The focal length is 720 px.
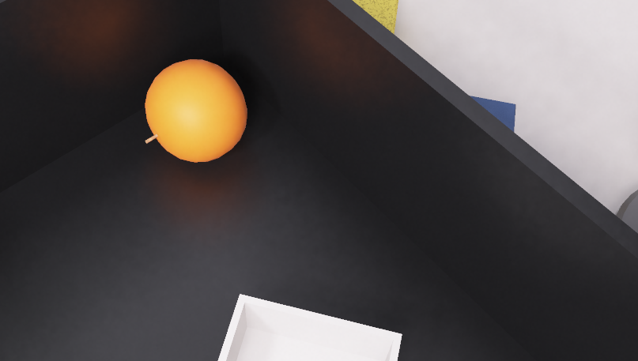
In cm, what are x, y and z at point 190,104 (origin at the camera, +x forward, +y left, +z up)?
(53.0, 9.5, 5.6)

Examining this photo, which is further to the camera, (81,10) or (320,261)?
(320,261)

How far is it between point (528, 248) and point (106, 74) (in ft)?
1.117

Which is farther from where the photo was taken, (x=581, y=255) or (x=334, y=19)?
(x=334, y=19)

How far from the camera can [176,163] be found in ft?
1.938

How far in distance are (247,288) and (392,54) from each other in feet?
0.680

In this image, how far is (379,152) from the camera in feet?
1.718

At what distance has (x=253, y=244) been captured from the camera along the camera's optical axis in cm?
55.4

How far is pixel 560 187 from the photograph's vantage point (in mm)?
396

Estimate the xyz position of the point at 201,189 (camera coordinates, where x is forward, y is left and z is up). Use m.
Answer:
(0.578, 0.095, -0.008)

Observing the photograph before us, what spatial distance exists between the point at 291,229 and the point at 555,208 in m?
0.223

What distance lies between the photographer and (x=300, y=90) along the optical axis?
0.568 metres

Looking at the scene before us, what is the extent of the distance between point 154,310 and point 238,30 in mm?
237

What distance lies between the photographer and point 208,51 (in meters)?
0.629

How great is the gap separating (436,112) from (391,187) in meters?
0.110

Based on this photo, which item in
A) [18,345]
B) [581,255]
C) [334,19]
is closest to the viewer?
[581,255]

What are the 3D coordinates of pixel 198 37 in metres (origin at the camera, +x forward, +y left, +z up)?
(0.606, 0.102, 0.121)

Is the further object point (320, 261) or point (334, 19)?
point (320, 261)

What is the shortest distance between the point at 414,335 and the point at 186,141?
221 millimetres

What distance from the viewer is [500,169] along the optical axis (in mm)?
423

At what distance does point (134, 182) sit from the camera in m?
0.579

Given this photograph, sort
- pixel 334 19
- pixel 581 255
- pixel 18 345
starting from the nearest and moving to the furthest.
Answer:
1. pixel 581 255
2. pixel 334 19
3. pixel 18 345

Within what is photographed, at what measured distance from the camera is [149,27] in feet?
1.829
